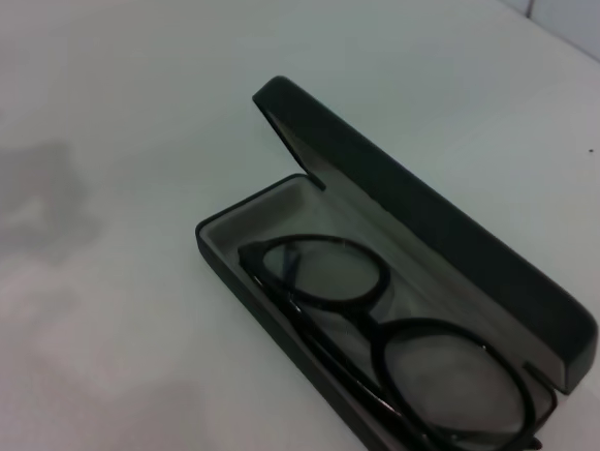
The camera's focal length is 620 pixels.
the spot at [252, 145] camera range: 13.5 inches.
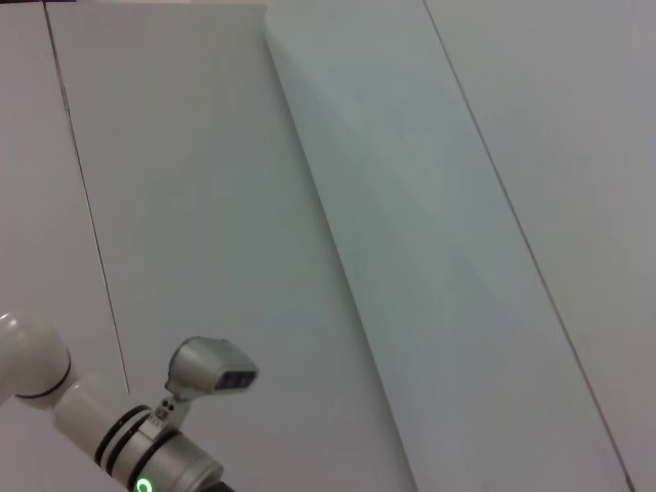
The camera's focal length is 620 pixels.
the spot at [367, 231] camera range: 38.5 inches.
